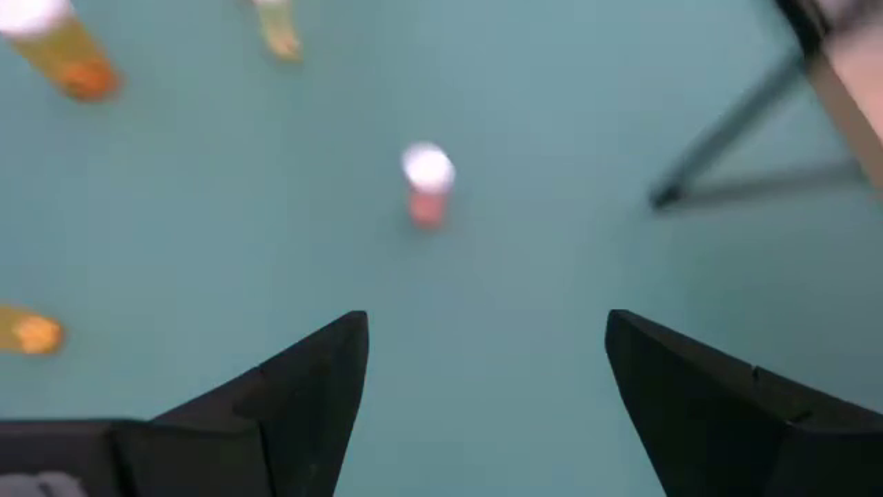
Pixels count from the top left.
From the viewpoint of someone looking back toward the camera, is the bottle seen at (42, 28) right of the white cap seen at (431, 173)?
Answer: yes
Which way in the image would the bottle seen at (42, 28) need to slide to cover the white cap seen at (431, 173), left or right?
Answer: right
